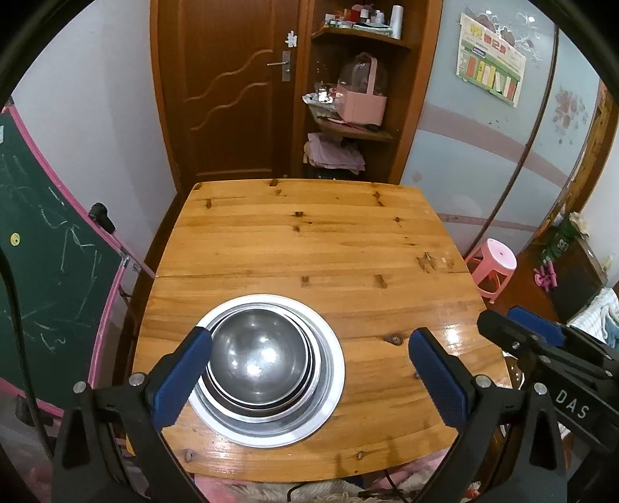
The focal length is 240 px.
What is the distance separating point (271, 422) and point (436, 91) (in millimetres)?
1047

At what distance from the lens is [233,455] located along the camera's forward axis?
0.228 metres

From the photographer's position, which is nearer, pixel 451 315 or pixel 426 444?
pixel 426 444

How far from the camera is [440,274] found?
1.468ft

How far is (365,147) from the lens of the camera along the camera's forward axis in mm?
1118

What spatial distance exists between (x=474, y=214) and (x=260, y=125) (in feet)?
4.585

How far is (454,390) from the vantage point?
0.211ft

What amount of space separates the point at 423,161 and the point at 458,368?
1.022m

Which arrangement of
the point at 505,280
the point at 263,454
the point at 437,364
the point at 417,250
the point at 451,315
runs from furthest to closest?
the point at 505,280 → the point at 417,250 → the point at 451,315 → the point at 263,454 → the point at 437,364

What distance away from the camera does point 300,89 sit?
110.2cm

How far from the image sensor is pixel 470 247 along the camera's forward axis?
1362 mm

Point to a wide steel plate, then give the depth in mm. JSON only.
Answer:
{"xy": [333, 391], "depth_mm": 283}

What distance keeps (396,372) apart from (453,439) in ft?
0.529

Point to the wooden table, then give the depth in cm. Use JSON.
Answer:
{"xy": [310, 240], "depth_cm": 48.2}

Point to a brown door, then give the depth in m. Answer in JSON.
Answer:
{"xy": [232, 97], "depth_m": 1.105}

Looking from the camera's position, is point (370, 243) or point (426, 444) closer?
point (426, 444)

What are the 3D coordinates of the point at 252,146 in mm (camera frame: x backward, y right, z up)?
(-1388, -362, 760)

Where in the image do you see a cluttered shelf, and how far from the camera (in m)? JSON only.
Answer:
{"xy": [348, 128], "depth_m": 0.847}

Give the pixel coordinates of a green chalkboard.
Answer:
(47, 271)

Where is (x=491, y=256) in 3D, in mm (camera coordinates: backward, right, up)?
(-1047, 1026, 38)

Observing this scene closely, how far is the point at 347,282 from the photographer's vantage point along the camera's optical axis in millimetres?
423

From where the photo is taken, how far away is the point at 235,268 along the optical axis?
425 mm
